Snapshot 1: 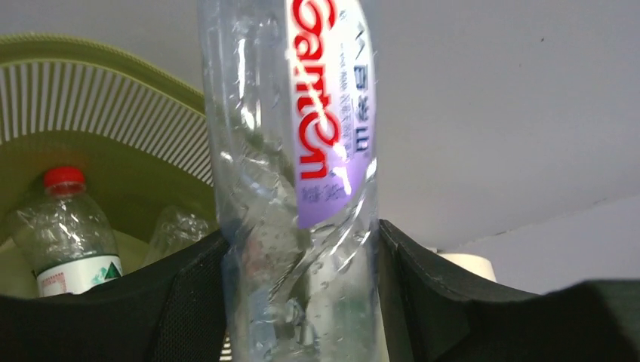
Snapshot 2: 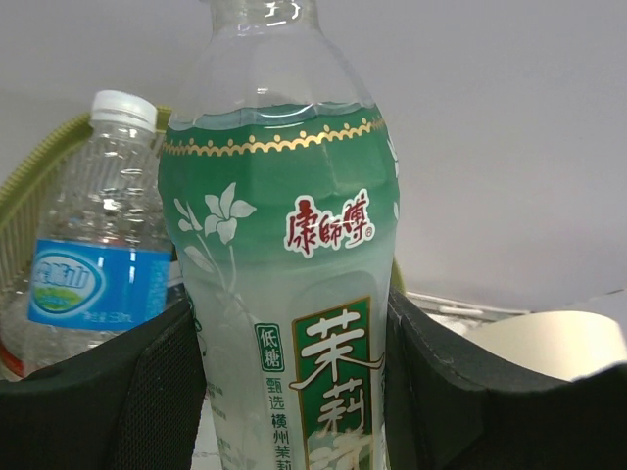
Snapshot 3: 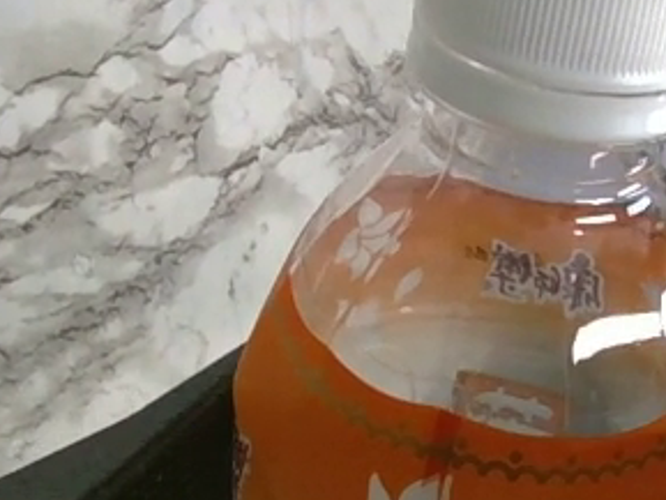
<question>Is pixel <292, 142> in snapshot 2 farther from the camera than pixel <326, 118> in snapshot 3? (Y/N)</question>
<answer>N</answer>
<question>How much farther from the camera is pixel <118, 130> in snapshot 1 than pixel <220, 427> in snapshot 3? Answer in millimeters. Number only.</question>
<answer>171</answer>
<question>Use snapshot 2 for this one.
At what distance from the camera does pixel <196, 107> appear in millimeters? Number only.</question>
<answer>92</answer>
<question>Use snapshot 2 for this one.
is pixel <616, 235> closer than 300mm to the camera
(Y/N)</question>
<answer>N</answer>
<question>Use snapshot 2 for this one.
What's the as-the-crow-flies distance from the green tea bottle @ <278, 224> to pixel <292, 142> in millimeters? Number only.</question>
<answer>17</answer>
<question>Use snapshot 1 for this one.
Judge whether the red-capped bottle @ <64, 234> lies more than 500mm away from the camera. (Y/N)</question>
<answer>N</answer>
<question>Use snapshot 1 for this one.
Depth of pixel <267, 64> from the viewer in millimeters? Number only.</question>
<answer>83</answer>
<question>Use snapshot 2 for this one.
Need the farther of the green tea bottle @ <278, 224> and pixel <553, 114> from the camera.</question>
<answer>pixel <553, 114></answer>
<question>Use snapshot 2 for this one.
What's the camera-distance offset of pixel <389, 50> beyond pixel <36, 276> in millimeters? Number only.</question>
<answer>99</answer>
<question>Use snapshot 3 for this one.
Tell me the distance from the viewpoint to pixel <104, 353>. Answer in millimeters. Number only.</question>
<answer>413</answer>
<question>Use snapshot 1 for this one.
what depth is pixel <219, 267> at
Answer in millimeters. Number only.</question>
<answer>112</answer>
